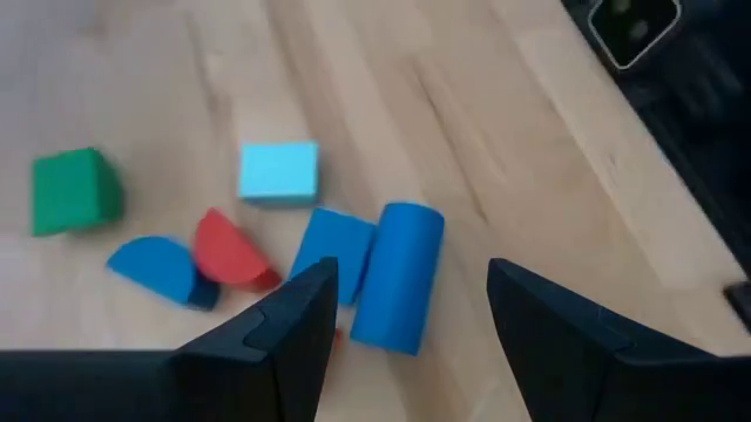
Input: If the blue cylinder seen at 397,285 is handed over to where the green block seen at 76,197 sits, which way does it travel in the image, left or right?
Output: left
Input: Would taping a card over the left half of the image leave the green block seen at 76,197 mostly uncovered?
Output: no
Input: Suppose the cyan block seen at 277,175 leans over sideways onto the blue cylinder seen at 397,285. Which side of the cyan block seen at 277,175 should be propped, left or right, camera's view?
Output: right
